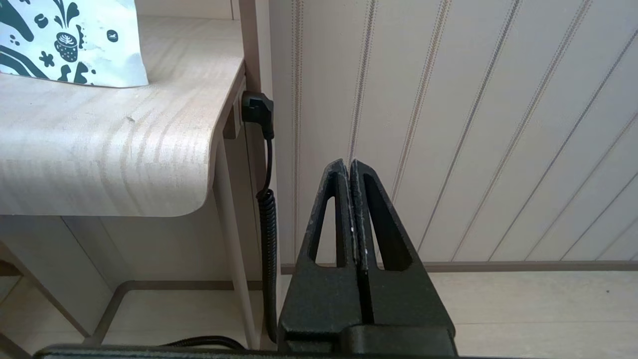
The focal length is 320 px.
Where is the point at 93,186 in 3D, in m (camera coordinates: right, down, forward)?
(-0.161, 0.006, 0.224)

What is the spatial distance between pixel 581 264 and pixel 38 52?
1.299 m

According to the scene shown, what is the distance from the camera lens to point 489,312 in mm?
870

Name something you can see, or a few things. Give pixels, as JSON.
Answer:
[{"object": "coiled black cable", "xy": [267, 219]}]

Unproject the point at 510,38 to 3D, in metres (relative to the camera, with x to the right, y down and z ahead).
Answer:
(0.302, -0.223, 0.509)

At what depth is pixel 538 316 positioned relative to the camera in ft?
2.825

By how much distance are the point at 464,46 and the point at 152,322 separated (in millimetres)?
955

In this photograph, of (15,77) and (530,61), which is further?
(530,61)

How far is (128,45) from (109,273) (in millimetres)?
753

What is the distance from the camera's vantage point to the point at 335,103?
568mm

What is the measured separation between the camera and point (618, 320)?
86.2cm

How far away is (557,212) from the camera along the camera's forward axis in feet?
2.612

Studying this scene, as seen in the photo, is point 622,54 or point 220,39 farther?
point 622,54

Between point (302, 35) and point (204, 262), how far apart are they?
0.624 meters

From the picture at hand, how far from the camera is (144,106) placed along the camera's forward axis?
0.265m

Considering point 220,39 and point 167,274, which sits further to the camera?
point 167,274

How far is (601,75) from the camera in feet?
1.831

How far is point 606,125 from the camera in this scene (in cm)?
62.9
